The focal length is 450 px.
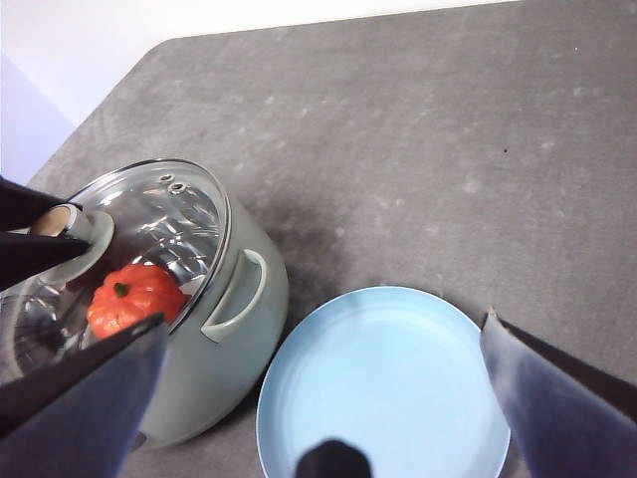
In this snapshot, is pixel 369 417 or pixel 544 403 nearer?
pixel 544 403

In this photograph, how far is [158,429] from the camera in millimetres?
64

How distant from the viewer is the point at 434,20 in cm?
66.0

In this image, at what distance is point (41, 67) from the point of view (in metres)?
1.243

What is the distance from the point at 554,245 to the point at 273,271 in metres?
0.250

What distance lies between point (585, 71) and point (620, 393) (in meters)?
0.534

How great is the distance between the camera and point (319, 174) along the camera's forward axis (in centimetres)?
55.4

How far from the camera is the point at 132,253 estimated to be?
47.2cm

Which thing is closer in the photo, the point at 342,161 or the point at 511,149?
the point at 511,149

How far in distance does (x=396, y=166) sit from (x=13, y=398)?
47.9cm

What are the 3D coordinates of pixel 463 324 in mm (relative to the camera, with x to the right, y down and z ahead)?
(110, 70, 362)

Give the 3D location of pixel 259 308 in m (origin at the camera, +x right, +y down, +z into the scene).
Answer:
(-0.051, 0.054, 0.341)

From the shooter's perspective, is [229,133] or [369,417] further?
[229,133]

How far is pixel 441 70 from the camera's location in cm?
58.7

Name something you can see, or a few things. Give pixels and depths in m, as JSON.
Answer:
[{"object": "plate", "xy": [383, 389], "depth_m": 0.372}, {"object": "orange ribbed pumpkin", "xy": [134, 295], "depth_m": 0.392}, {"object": "pot", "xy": [224, 330], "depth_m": 0.323}]

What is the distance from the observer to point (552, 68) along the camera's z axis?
519 millimetres

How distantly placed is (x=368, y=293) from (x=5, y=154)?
4.235ft

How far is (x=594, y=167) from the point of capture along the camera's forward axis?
1.396 feet
